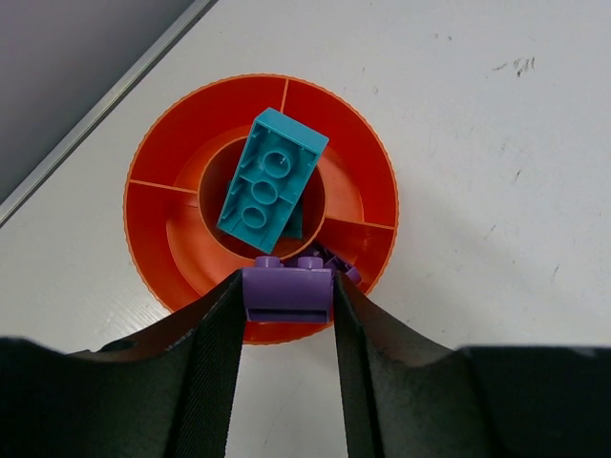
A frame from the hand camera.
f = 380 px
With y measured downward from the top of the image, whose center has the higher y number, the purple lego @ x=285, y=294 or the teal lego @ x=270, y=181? the purple lego
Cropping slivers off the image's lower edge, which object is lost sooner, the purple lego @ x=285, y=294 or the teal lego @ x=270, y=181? the purple lego
